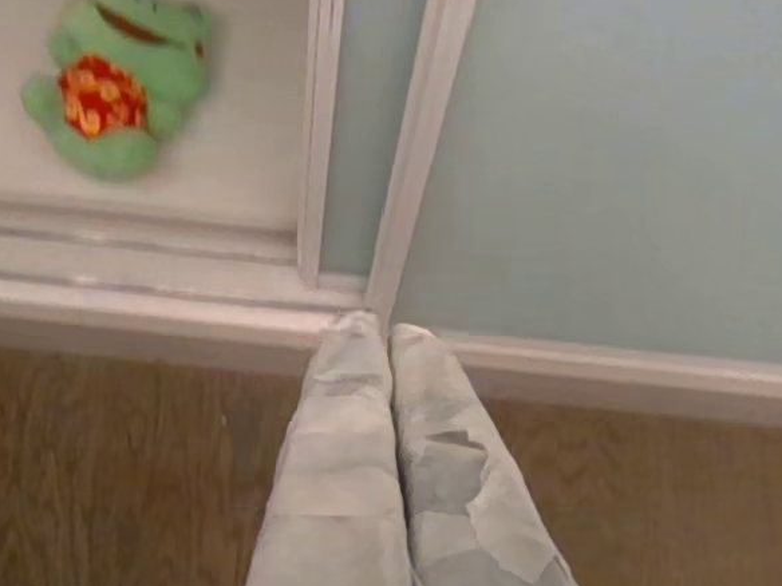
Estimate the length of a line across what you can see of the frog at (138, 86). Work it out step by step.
Real size ≈ 12.7 cm
Edge pixels: (50, 38), (189, 115)
Apparent size = √((189 − 50)² + (115 − 38)²) = 159 px
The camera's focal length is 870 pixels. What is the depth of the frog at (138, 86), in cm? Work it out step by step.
Distance = focal length × real size / apparent size = 870 × 12.7 / 159 = 69.5 cm
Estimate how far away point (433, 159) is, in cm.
48.7
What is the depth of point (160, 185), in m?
0.72
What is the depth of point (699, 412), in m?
0.74
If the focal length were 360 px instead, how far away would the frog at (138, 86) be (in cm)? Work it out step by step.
Distance = focal length × real size / apparent size = 360 × 12.7 / 159 = 28.8 cm
